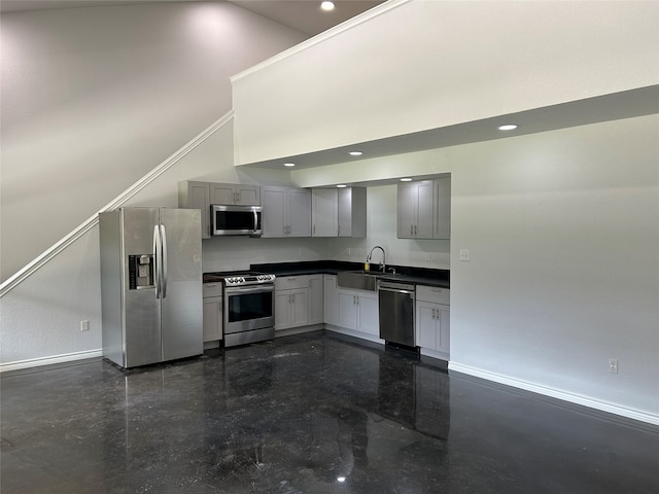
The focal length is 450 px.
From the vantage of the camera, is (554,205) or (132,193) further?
(132,193)

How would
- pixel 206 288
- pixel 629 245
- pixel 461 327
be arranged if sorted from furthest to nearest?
pixel 206 288 → pixel 461 327 → pixel 629 245

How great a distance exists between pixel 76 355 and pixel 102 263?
1102 mm

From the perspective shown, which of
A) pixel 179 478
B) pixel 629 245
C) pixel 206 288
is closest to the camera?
pixel 179 478

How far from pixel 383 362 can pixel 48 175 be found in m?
5.05

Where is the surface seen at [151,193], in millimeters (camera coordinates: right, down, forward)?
(-2247, -671, 5742)

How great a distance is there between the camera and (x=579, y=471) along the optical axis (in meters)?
2.84

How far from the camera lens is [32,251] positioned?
19.8 ft

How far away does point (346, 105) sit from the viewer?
184 inches

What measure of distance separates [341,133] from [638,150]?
2645 millimetres

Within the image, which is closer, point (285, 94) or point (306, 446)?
point (306, 446)

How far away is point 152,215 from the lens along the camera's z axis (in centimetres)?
504

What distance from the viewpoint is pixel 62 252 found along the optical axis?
5.21 m

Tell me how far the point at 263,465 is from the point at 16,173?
5.24 metres

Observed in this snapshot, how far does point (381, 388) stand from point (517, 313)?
1494mm

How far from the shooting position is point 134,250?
4.95m

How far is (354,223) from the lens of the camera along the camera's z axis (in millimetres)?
6895

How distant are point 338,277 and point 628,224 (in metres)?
3.77

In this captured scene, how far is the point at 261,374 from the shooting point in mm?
4801

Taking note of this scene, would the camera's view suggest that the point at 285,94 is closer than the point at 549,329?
No

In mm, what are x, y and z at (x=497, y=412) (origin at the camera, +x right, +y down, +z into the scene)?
(1404, 1378, 3785)

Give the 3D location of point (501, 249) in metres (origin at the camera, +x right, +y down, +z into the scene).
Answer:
(1.70, 0.03, 4.47)

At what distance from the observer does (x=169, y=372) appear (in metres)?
4.94
